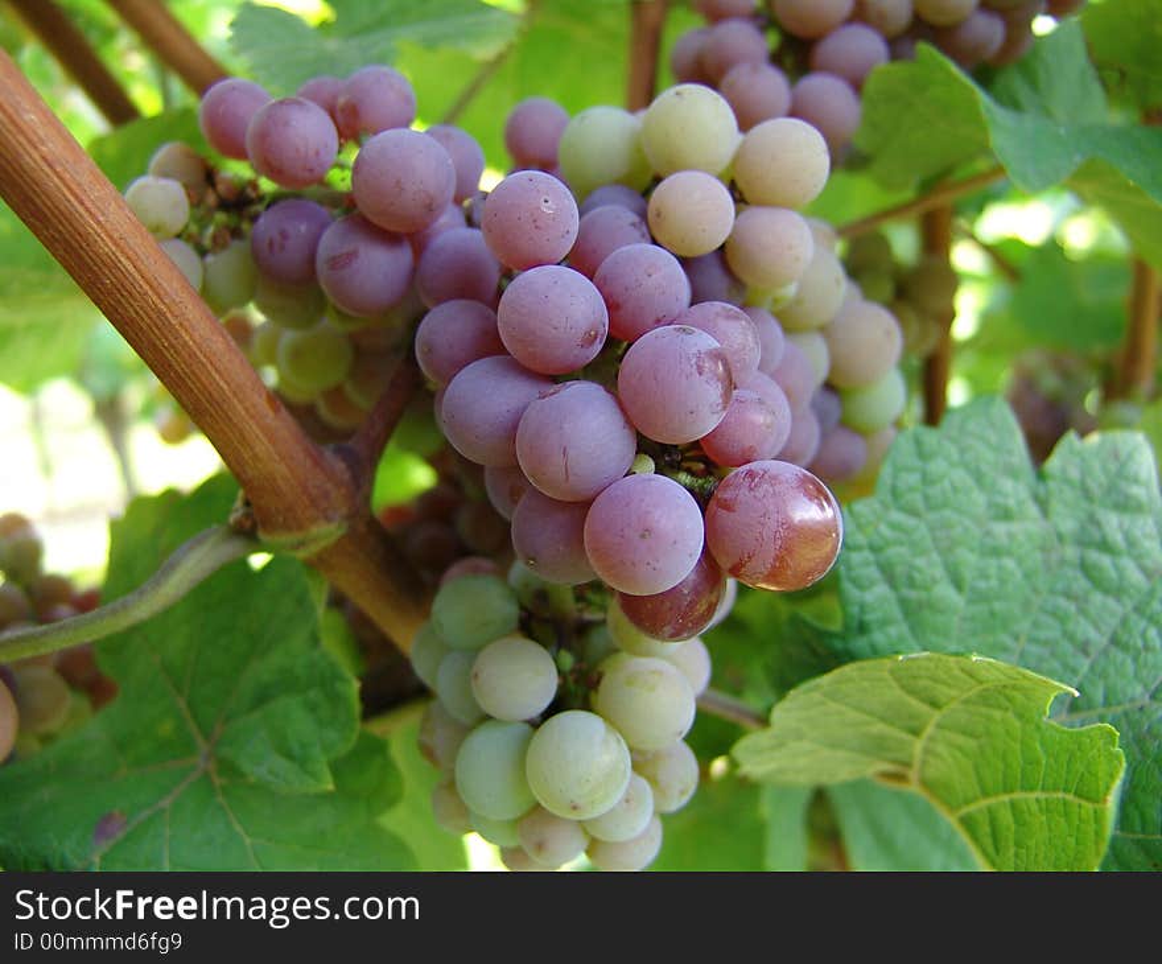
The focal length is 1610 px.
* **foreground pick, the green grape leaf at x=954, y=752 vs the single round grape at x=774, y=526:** The single round grape
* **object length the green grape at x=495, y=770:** 1.3 cm
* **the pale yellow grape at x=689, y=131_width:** 1.2 cm
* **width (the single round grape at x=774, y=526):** 1.5 cm
